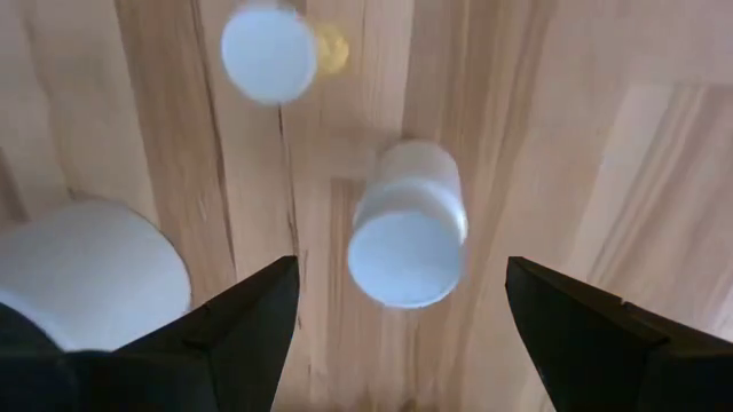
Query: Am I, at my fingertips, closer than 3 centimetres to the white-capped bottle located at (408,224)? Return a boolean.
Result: True
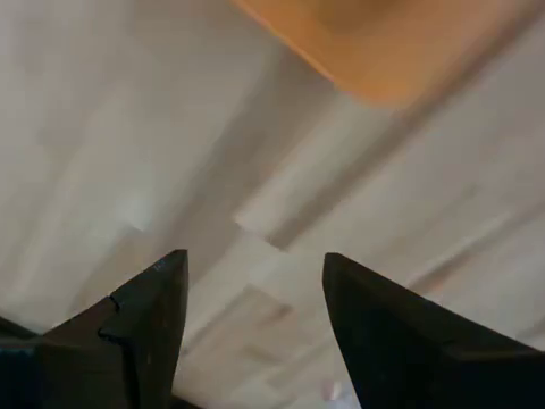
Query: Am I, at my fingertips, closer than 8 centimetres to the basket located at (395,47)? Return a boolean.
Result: False
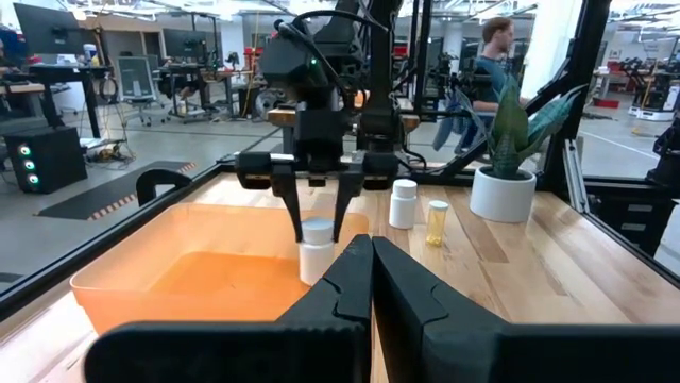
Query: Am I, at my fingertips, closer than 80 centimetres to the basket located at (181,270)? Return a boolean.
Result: True
